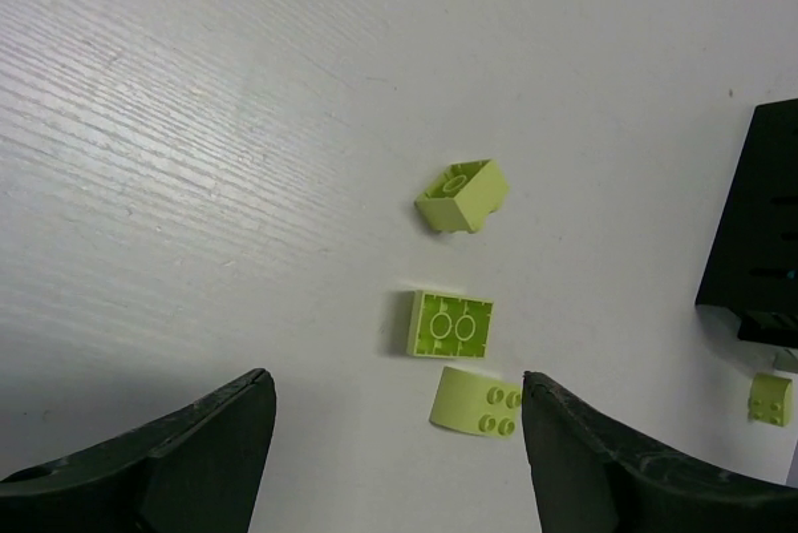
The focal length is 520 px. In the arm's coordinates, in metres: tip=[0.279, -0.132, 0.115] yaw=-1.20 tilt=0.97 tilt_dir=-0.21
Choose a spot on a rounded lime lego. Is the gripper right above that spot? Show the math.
Rounded lime lego: pixel (473, 404)
Where the gripper would land: (261, 339)
Gap right in the image ≈ 0.110 m
Gap up in the image ≈ -0.044 m
Image right, in the arm's axes = (cos(yaw), sin(yaw)) = (cos(-1.20), sin(-1.20)) = (0.362, -0.932)
Image up, in the arm's axes = (-sin(yaw), cos(yaw)) = (0.932, 0.362)
Move = gap right × image right + gap up × image up = 0.110 × (0.362, -0.932) + (-0.044) × (0.932, 0.362) = (-0.001, -0.118) m
New position = tip + move = (0.279, -0.132) + (-0.001, -0.118) = (0.278, -0.250) m
Distance to move = √((-0.001)² + (-0.118)²) = 0.118 m
Lined up (within 0.02 m)? 0.118 ≥ 0.02, so no
